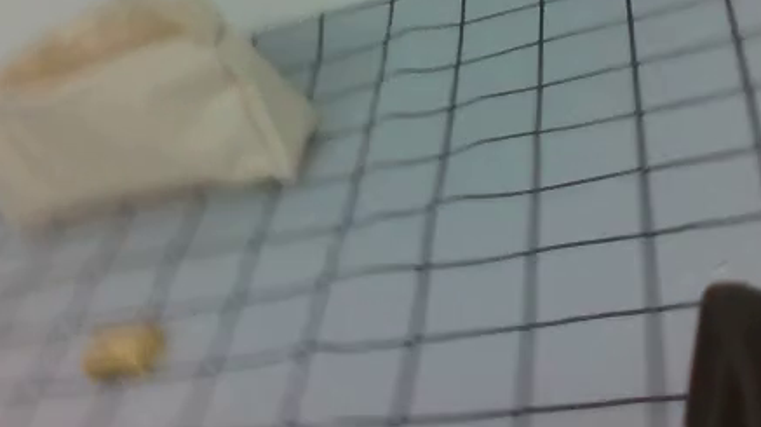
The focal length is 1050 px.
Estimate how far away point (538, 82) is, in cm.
54.5
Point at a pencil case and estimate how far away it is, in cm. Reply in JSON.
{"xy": [129, 110], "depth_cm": 54.1}
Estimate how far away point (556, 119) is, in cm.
51.7
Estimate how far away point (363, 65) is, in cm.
62.7
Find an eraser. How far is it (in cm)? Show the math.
Position in the image: (126, 347)
Endpoints: (83, 356), (166, 346)
Apparent size = sqrt((166 - 83)**2 + (356 - 346)**2) = 84 px
Actual size ~ 4.1 cm
Depth = focal length * actual size / apparent size = 1050 * 4.1 / 84 = 51.2 cm
